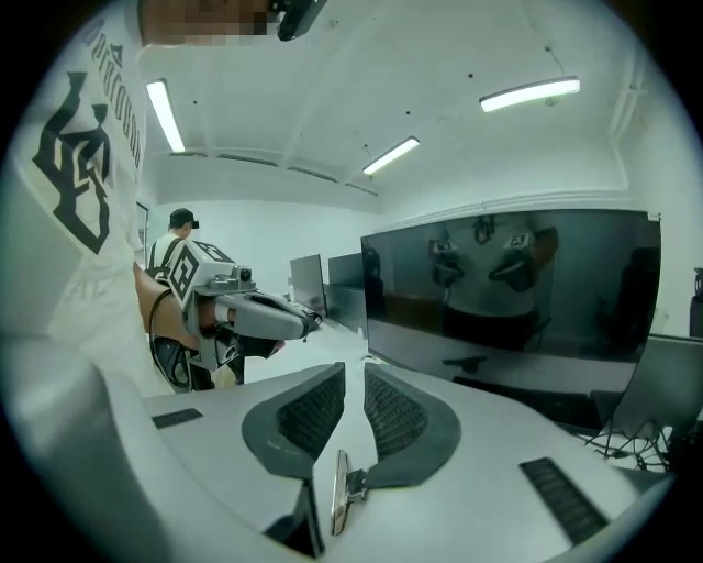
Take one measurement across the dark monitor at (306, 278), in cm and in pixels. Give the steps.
Physical span ≈ 35.4 cm
Edges: (304, 257), (311, 309)
Apparent span = √((311 − 304)² + (309 − 257)²) = 52 px
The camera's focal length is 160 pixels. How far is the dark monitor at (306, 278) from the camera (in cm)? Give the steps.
Distance from the camera = focal length × physical span ÷ apparent span = 160 × 35.4 ÷ 52 = 108.9 cm
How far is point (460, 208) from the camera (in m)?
2.481
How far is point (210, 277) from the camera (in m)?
0.165
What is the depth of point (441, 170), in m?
2.865
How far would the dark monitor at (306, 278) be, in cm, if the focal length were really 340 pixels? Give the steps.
Distance from the camera = focal length × physical span ÷ apparent span = 340 × 35.4 ÷ 52 = 231.5 cm
